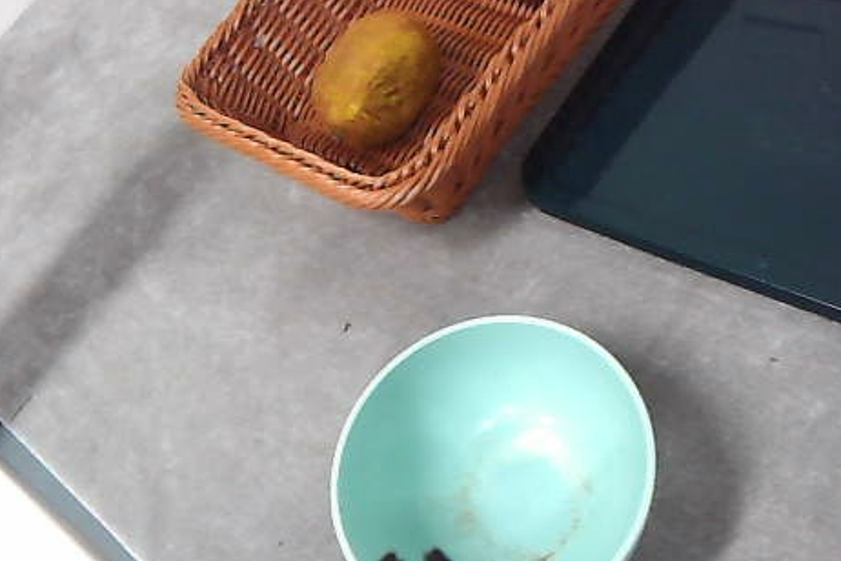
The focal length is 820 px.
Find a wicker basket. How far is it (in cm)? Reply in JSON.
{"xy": [243, 91], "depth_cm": 47.1}
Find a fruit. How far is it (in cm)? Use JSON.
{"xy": [377, 79], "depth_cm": 41.2}
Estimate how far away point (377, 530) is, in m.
0.321
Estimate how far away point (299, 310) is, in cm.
43.1
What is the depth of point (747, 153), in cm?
36.4
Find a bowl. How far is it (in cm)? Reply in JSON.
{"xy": [494, 448], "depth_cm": 35.0}
